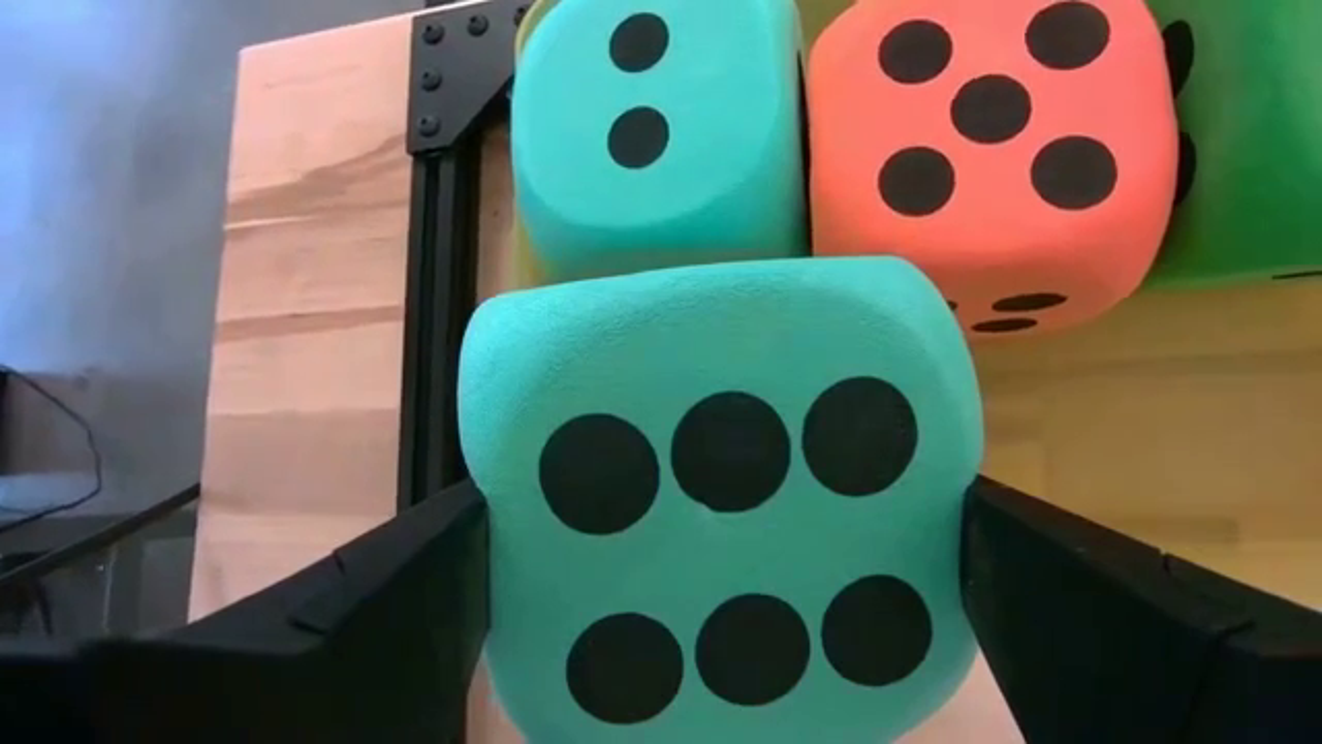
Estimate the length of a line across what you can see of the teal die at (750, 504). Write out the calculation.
Physical size ≈ 6.7 cm
Opposite edges: (492, 516), (961, 495)
Size in the image = √((961 - 492)² + (516 - 495)²) = 469 px
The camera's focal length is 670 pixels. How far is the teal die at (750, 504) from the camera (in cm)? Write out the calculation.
Distance from the camera = focal length × physical size / size in the image = 670 × 6.7 / 469 = 9.6 cm
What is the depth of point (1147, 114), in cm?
14.1
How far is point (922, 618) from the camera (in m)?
0.10
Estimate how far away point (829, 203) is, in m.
0.16
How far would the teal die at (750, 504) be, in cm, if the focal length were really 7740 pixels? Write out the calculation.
Distance from the camera = focal length × physical size / size in the image = 7740 × 6.7 / 469 = 110.6 cm
